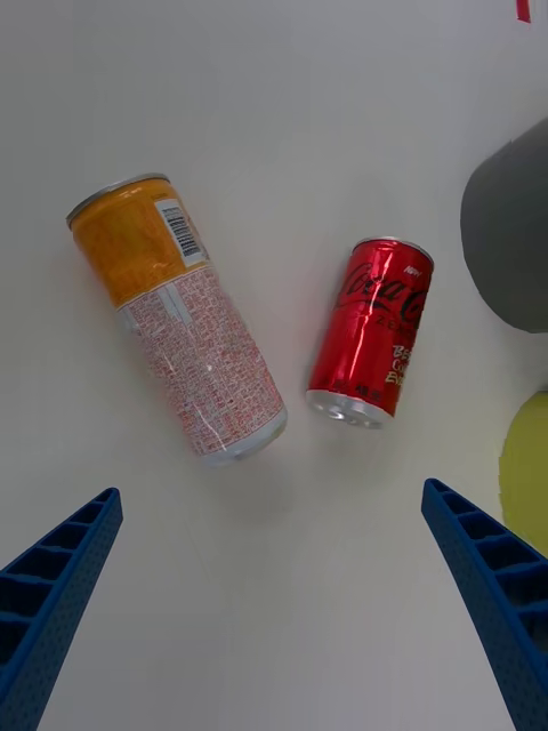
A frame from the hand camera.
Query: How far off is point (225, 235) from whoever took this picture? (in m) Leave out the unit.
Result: 0.262
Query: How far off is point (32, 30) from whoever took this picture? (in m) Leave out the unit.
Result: 0.222
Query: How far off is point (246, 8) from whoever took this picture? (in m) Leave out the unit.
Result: 0.277
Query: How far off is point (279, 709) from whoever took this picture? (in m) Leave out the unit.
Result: 0.259
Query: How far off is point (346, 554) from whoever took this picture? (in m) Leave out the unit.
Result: 0.286
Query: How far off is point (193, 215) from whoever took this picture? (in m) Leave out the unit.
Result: 0.254
